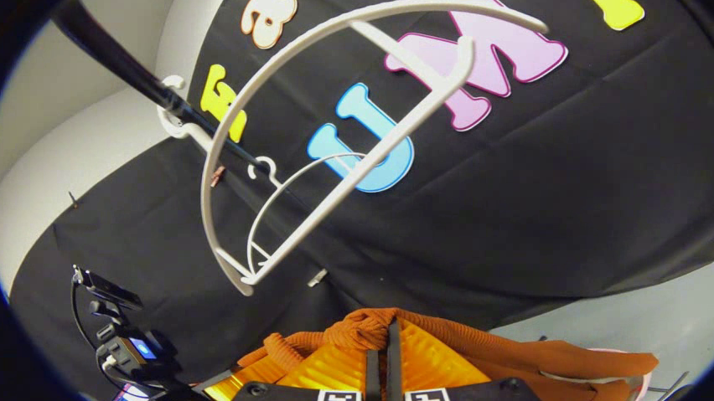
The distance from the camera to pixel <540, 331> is 93 centimeters.
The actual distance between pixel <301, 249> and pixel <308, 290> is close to 23 centimeters.
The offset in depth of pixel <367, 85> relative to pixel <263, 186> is -33 centimeters.
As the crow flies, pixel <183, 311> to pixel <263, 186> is 75 centimeters.
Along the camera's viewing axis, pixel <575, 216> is 58 centimeters out.
